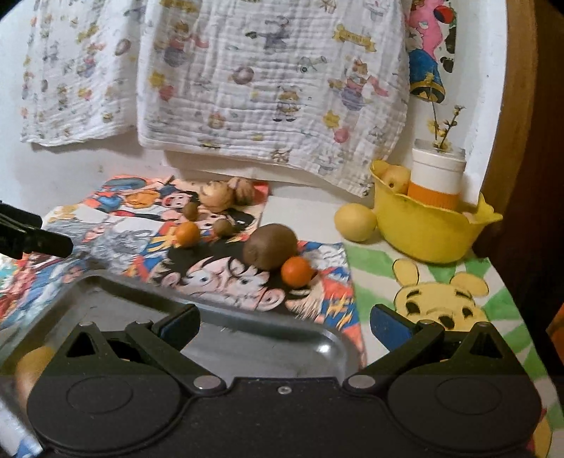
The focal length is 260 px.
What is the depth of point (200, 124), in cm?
40.5
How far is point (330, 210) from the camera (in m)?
0.46
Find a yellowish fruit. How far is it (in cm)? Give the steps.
Pixel: (355, 221)
Edges: (337, 211), (372, 233)
Apparent size = √((372 − 337)² + (233 − 211)²) = 41 px
Actual size ≈ 6.1 cm
Distance = focal length × actual size ÷ apparent size = 260 × 6.1 ÷ 41 = 38.7 cm
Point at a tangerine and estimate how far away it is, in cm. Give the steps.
Pixel: (296, 271)
Edges: (285, 261), (307, 283)
Apparent size = √((307 − 285)² + (283 − 261)²) = 31 px
Actual size ≈ 3.3 cm
Distance = focal length × actual size ÷ apparent size = 260 × 3.3 ÷ 31 = 27.7 cm
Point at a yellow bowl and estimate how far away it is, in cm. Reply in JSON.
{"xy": [429, 234], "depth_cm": 30.3}
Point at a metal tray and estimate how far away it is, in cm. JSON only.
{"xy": [235, 342], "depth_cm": 21.3}
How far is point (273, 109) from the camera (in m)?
0.40
